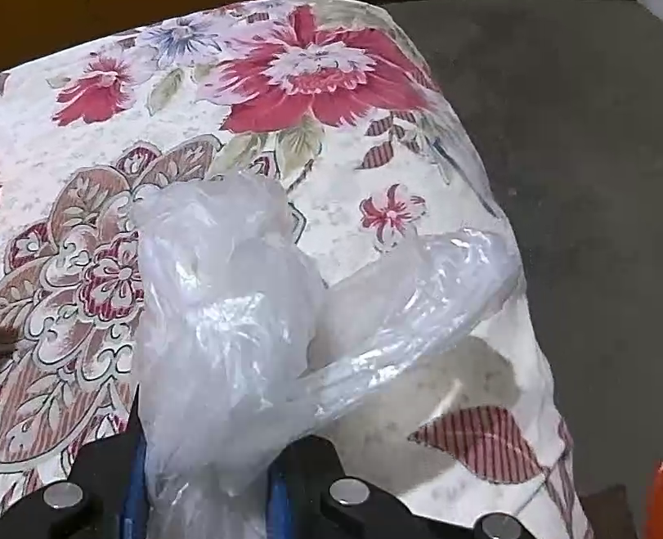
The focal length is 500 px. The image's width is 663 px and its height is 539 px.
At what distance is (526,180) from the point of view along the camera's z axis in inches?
35.95

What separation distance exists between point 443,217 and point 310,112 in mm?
83

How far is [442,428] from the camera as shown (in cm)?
12.3

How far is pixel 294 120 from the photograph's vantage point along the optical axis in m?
0.212

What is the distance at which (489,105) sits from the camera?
1.068m

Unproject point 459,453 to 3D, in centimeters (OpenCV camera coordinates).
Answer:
(3.4, 4.5, 11.8)

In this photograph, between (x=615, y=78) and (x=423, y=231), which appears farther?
(x=615, y=78)

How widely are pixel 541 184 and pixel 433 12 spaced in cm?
76.9

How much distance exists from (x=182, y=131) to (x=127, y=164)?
30 millimetres

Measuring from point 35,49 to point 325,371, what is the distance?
5.533ft

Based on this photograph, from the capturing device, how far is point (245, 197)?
0.354 feet

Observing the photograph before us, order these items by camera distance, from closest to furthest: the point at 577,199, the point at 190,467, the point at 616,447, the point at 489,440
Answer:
the point at 190,467 < the point at 489,440 < the point at 616,447 < the point at 577,199

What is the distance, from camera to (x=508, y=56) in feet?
3.933

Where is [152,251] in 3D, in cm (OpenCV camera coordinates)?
(-3.7, -0.4, 9.9)

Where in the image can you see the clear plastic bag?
(231, 312)

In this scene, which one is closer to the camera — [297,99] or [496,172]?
[297,99]

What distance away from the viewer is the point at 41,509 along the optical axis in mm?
62

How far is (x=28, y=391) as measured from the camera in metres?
0.138
